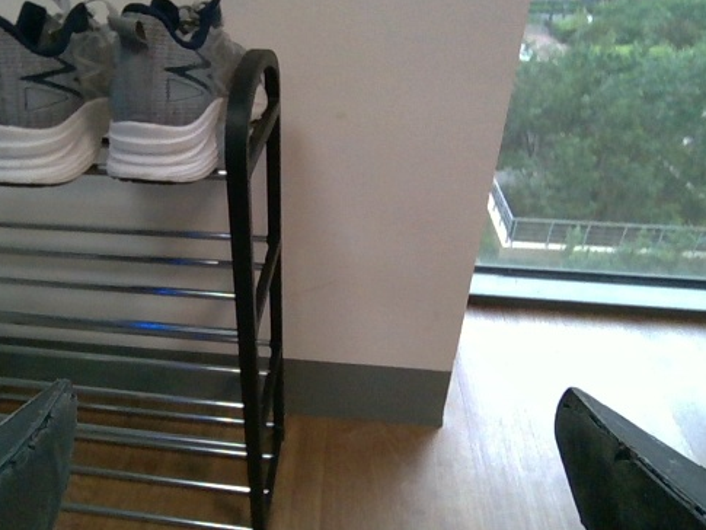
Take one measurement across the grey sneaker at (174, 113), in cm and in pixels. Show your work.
Physical size ≈ 12.5 cm
Endpoints: (173, 181), (177, 7)
Size in pixels = sqrt((177 - 173)^2 + (181 - 7)^2) = 174 px
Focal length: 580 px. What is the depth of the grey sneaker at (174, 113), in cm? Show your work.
Distance = focal length * physical size / size in pixels = 580 * 12.5 / 174 = 41.7 cm
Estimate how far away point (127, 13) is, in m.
0.395
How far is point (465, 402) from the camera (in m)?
0.910
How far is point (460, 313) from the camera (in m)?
0.714
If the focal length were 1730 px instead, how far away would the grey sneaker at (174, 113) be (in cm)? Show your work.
Distance = focal length * physical size / size in pixels = 1730 * 12.5 / 174 = 124.3 cm
